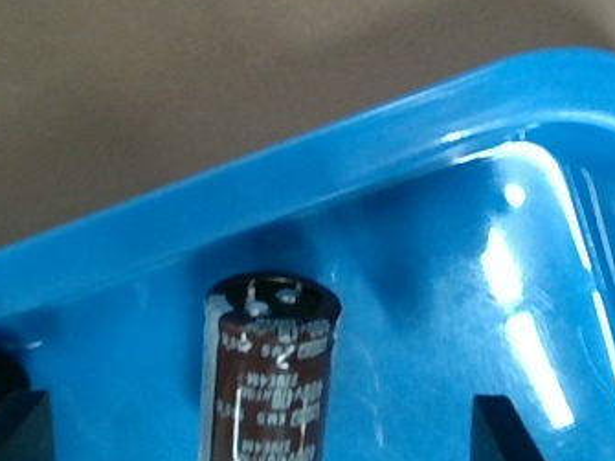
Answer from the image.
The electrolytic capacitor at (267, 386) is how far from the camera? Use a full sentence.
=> Measured from the camera, the electrolytic capacitor at (267, 386) is 14.9 centimetres away.
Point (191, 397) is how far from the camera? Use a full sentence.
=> Measured from the camera, point (191, 397) is 18.3 centimetres away.
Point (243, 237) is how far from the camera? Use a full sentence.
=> Measured from the camera, point (243, 237) is 16.9 centimetres away.
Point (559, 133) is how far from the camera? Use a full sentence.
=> Measured from the camera, point (559, 133) is 14.1 centimetres away.
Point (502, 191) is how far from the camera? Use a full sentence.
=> Measured from the camera, point (502, 191) is 16.3 centimetres away.
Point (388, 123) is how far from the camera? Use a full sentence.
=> Measured from the camera, point (388, 123) is 12.9 centimetres away.
